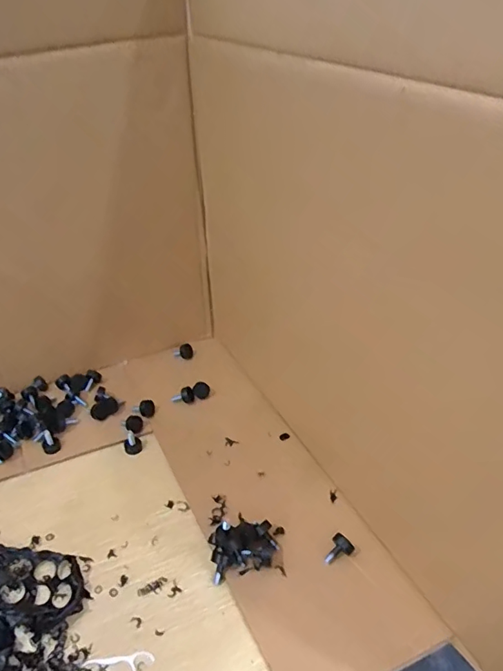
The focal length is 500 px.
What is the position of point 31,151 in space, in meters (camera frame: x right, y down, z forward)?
(-0.283, -0.232, 0.649)

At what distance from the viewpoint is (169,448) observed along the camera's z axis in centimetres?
67.5

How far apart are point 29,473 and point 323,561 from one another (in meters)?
0.399

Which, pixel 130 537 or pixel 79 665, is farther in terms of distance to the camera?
pixel 130 537

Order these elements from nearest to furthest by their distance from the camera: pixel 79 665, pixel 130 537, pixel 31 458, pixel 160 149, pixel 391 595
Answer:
pixel 79 665 → pixel 391 595 → pixel 130 537 → pixel 31 458 → pixel 160 149

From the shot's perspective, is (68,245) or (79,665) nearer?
(79,665)

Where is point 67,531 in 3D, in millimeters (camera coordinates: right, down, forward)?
(-222, 237, 569)

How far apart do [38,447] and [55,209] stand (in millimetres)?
337

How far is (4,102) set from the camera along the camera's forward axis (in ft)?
1.972

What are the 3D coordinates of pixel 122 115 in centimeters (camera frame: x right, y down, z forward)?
(-17.0, -28.5, 68.2)

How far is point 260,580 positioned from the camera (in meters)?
0.518

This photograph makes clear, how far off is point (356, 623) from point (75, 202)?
63.6cm

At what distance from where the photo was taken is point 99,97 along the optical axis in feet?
2.156

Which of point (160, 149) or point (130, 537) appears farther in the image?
point (160, 149)

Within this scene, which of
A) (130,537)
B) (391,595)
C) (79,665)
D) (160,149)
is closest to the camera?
(79,665)

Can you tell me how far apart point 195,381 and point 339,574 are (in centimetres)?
35.5

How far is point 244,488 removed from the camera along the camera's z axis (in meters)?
0.621

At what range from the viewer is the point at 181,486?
0.622 m

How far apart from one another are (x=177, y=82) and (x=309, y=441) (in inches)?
19.41

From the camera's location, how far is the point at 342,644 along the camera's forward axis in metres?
0.467

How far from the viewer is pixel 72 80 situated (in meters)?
0.632

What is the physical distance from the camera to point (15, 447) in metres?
0.667

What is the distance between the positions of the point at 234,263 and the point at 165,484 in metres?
0.339
